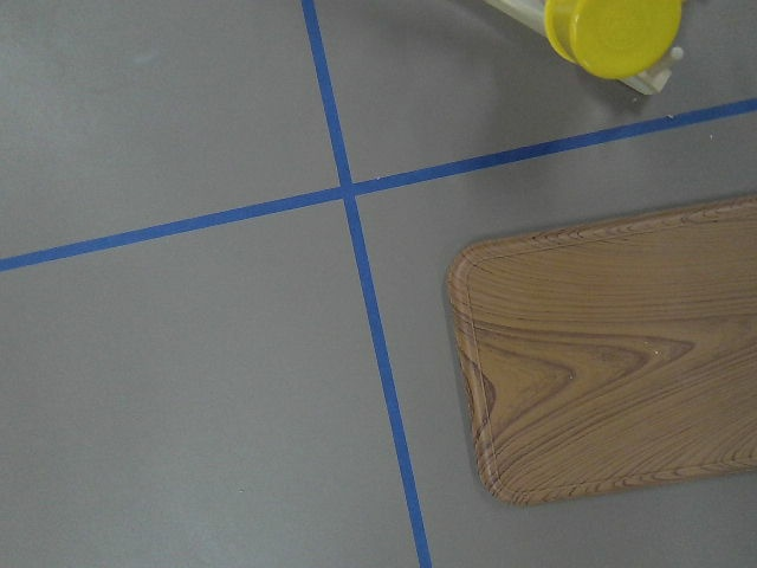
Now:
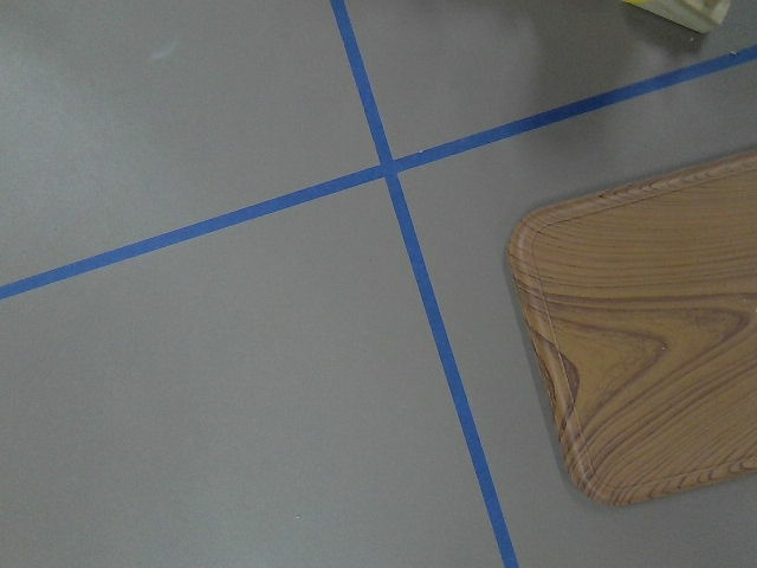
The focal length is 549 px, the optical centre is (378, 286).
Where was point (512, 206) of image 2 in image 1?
[455, 237]
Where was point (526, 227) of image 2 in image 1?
[465, 260]
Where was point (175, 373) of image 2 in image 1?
[139, 358]
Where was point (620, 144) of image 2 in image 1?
[558, 191]
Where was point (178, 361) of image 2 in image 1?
[142, 348]
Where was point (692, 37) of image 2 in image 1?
[636, 97]
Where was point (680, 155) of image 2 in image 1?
[610, 206]
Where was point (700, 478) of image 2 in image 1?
[588, 490]
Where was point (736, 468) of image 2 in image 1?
[619, 483]
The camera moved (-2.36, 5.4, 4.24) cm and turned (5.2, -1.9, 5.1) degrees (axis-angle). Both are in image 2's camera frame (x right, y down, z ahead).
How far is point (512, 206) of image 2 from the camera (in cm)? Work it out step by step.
In image 1: (455, 237)
Lens distortion: small
With the camera's turn undone = (455, 237) rotated by (-5.2, 1.9, -5.1) degrees = (471, 279)
Disparity in y = 279 - 206 = 73 px
Pixels from centre = 279 - 286 = -7 px
Depth = (focal length * move down - pixels from centre * move ahead) / disparity = (549 * 5.4 - (-7) * 4.24) / 73 = (2964.6 - (-29.68)) / 73 = 2994.28 / 73 = 41.0 cm
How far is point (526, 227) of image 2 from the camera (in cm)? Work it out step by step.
In image 1: (465, 260)
Lens distortion: small
With the camera's turn undone = (465, 260) rotated by (-5.2, 1.9, -5.1) degrees = (483, 301)
Disparity in y = 301 - 227 = 74 px
Pixels from centre = 301 - 286 = 15 px
Depth = (focal length * move down - pixels from centre * move ahead) / disparity = (549 * 5.4 - 15 * 4.24) / 74 = (2964.6 - 63.6) / 74 = 2901 / 74 = 39.2 cm
